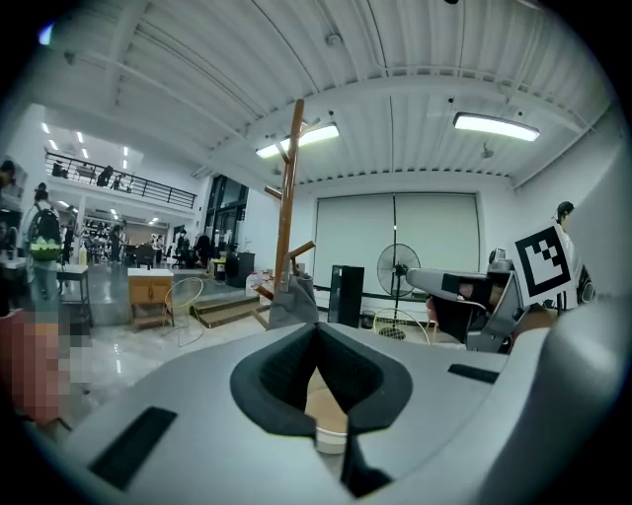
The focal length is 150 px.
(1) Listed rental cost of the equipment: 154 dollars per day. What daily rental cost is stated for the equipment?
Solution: 154 dollars per day
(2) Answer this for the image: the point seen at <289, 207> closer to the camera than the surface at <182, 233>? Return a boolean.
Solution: True
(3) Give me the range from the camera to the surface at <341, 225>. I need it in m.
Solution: 3.71 metres.
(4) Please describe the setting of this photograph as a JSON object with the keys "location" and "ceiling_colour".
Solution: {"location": "large indoor hall", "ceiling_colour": "white"}
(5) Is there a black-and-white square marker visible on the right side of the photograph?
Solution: Yes, there is.
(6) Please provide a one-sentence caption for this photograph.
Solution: A fisheye view from a gripper shows a spacious white indoor hall with a tall wooden post, a fan and several people.
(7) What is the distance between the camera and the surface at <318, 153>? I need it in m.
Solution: 2.58 metres.
